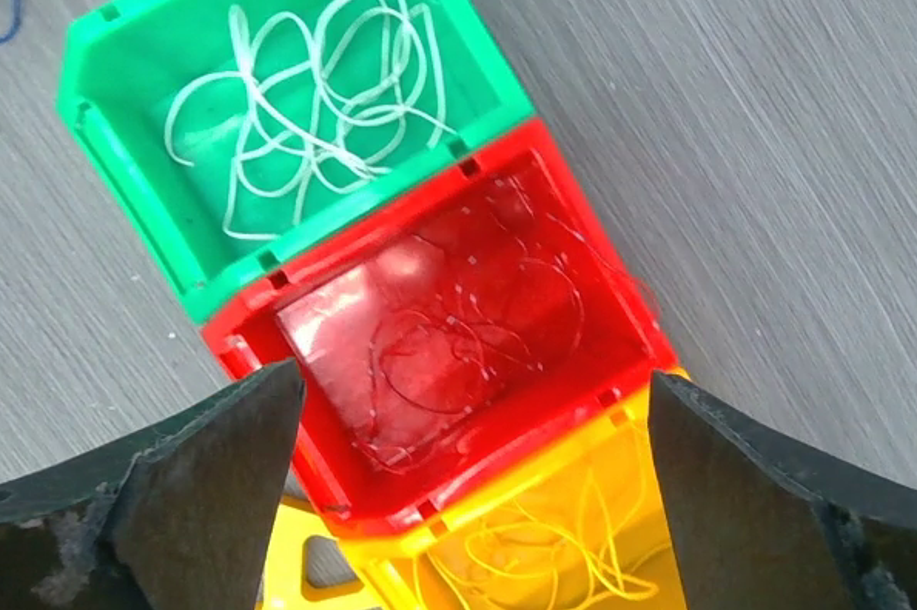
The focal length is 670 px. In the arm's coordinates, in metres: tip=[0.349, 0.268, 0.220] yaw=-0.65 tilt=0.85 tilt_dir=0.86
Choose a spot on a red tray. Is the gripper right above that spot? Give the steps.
Red tray: pixel (460, 316)
Spot straight below the gripper: (452, 325)
Offset right in the image ≈ 0.004 m
Offset up in the image ≈ 0.004 m
Image right, in the arm's axes = (cos(yaw), sin(yaw)) = (cos(-0.65), sin(-0.65)) = (0.796, -0.605)
Image up, in the arm's axes = (-sin(yaw), cos(yaw)) = (0.605, 0.796)
Move = offset right * image right + offset up * image up = 0.004 * (0.796, -0.605) + 0.004 * (0.605, 0.796) = (0.006, 0.001) m
New position = tip + move = (0.349, 0.268) + (0.006, 0.001) = (0.355, 0.269) m
Length of the move = sqrt(0.006^2 + 0.001^2) = 0.006 m
Lined up (within 0.02 m)? 0.006 < 0.02, so yes
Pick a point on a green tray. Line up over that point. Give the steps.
Green tray: pixel (151, 42)
Spot straight below the gripper: (452, 325)
Offset right in the image ≈ -0.130 m
Offset up in the image ≈ 0.123 m
Image right, in the arm's axes = (cos(yaw), sin(yaw)) = (cos(-0.65), sin(-0.65)) = (0.796, -0.605)
Image up, in the arm's axes = (-sin(yaw), cos(yaw)) = (0.605, 0.796)
Move = offset right * image right + offset up * image up = -0.130 * (0.796, -0.605) + 0.123 * (0.605, 0.796) = (-0.029, 0.177) m
New position = tip + move = (0.349, 0.268) + (-0.029, 0.177) = (0.320, 0.445) m
Length of the move = sqrt((-0.029)^2 + 0.177^2) = 0.179 m
Lined up before moving (within 0.02 m)? 0.179 >= 0.02, so no
